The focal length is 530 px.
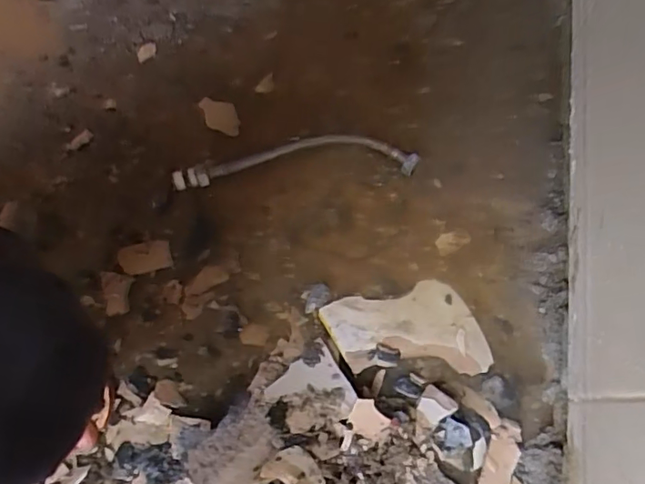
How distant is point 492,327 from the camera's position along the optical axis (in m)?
0.489

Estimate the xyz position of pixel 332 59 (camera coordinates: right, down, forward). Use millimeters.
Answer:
(11, -194, 560)

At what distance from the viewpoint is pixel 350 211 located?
521 mm

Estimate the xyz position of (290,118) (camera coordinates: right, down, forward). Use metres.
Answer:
(-0.033, -0.128, 0.549)

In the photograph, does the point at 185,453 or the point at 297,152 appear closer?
the point at 185,453

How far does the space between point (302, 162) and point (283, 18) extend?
0.571 ft

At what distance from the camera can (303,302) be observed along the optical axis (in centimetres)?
49.6

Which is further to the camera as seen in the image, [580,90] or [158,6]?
[158,6]

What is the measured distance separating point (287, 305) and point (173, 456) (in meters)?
0.162

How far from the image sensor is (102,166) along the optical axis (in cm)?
53.1

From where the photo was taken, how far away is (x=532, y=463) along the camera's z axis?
1.433 ft

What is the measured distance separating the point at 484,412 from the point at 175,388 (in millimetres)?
275

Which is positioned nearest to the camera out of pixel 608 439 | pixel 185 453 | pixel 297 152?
pixel 608 439

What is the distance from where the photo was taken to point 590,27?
473 millimetres

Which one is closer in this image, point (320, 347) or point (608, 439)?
point (608, 439)

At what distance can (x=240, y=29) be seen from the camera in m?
0.561

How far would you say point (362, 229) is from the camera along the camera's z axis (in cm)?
51.8

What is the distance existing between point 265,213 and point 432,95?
0.216 metres

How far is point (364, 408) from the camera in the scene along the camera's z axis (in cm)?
43.3

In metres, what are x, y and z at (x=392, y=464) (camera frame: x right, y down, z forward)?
(0.058, 0.184, 0.436)

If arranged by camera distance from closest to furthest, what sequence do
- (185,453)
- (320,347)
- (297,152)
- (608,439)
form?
1. (608,439)
2. (185,453)
3. (320,347)
4. (297,152)

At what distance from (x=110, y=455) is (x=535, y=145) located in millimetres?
493

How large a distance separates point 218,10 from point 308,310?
1.089ft
